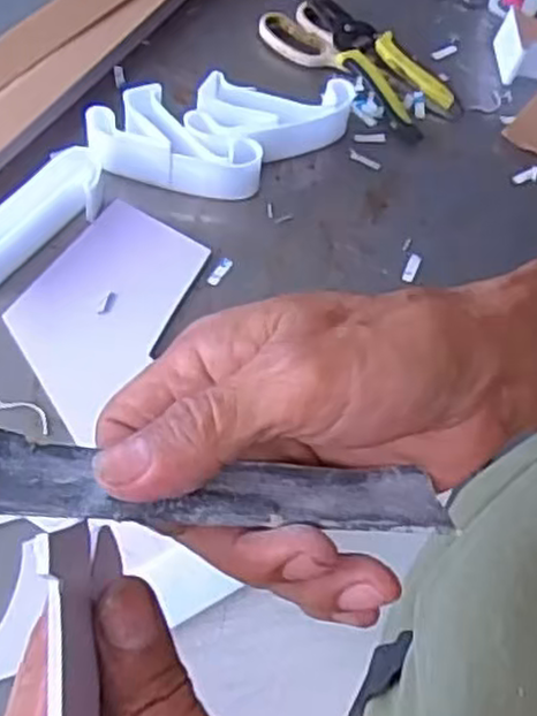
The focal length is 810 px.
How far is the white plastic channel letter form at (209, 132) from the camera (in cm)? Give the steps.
Endpoints: (84, 119), (345, 134)
True size ≈ 20.7 cm
Size in pixels = √((345 − 84)² + (134 − 119)²) = 261 px
Distance from the camera = focal length × true size ÷ size in pixels = 810 × 20.7 ÷ 261 = 64.2 cm
